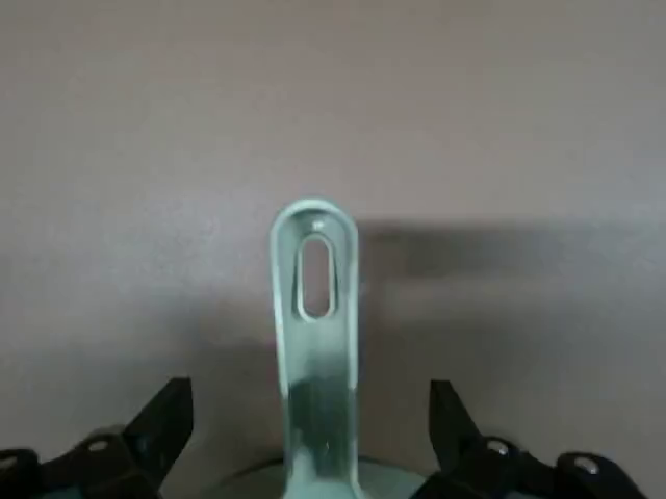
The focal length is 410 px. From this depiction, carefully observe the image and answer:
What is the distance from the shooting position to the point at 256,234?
0.233 m

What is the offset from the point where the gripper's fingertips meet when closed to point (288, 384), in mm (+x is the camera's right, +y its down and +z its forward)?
(-11, 3, 12)

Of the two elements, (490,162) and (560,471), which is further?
(490,162)

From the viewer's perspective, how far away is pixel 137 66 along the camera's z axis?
234 mm

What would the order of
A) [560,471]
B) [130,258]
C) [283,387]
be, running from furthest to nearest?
[130,258], [283,387], [560,471]

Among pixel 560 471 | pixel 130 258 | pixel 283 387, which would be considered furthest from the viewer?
pixel 130 258

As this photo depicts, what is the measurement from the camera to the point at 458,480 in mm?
79

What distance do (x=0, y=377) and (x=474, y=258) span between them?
0.282 meters

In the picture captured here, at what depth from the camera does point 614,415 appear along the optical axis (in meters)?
0.233

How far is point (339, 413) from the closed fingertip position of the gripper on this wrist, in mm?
30

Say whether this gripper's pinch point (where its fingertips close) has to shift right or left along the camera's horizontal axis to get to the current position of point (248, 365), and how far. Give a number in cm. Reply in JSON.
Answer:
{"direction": "left", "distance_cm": 4.2}

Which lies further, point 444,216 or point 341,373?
point 444,216

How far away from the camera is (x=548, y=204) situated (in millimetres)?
234

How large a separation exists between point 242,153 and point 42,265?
0.133 metres

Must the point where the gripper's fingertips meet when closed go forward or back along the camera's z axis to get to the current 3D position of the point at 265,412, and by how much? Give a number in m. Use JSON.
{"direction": "forward", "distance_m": 0.076}

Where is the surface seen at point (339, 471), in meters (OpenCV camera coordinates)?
(0.002, 0.097, 0.180)

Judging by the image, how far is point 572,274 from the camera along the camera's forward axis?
0.765 feet

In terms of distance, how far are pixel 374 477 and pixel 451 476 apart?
166mm

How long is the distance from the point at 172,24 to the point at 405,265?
0.196 m

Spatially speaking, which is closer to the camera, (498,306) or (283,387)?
(283,387)

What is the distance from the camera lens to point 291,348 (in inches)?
6.59

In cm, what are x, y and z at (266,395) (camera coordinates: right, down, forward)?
(-3.9, 8.1, 23.2)

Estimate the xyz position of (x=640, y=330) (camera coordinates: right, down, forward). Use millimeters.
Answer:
(178, 44, 233)

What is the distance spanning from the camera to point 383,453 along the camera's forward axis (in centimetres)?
23.2

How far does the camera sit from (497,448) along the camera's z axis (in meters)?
0.093

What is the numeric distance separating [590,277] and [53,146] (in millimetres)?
322
